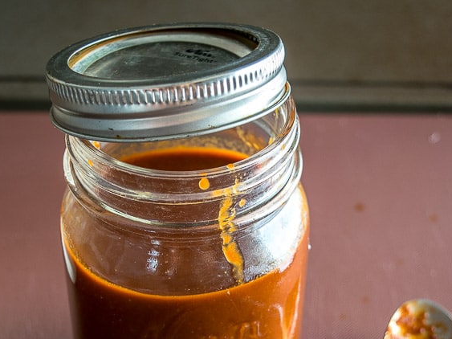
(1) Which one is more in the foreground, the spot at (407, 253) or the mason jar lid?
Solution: the mason jar lid
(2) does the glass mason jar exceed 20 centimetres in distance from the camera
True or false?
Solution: true
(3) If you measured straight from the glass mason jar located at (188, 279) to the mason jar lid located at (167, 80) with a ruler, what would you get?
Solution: roughly 6.7 centimetres
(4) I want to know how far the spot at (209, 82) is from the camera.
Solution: roughly 27.0 centimetres
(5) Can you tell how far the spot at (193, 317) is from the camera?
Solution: roughly 30.7 centimetres
